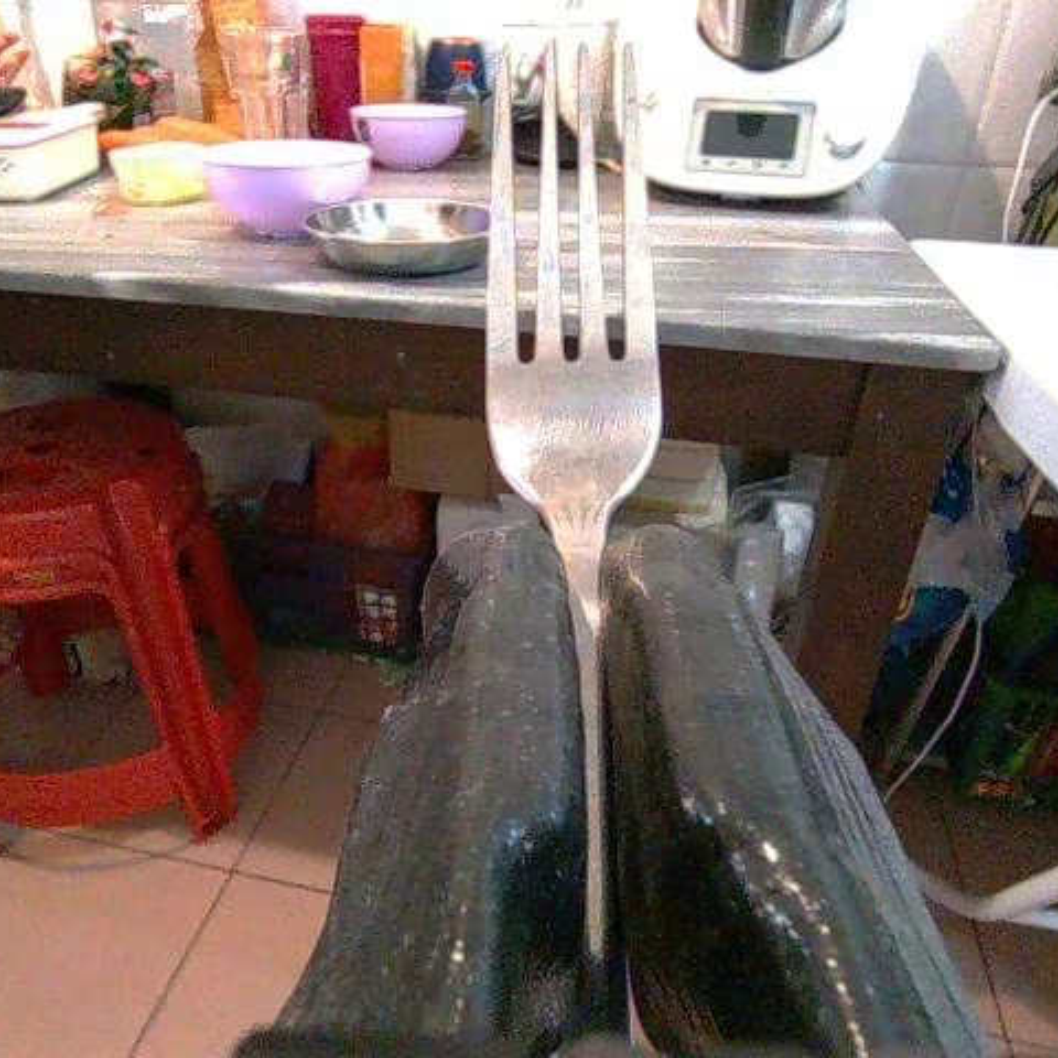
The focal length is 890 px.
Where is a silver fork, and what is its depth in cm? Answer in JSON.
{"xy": [576, 424], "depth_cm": 11.9}
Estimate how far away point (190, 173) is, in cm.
86.3
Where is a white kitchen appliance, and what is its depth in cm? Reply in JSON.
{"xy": [772, 98], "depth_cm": 87.1}
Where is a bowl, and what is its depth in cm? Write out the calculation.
Pixel: (272, 181)
Edge pixels: (210, 188), (362, 188)
Span in the image = 362 - 210 = 152 px
Actual span ~ 12.0 cm
Depth = focal length * actual span / span in the image = 890 * 12.0 / 152 = 70.3 cm
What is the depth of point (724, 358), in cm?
57.3
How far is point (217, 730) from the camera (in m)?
1.05
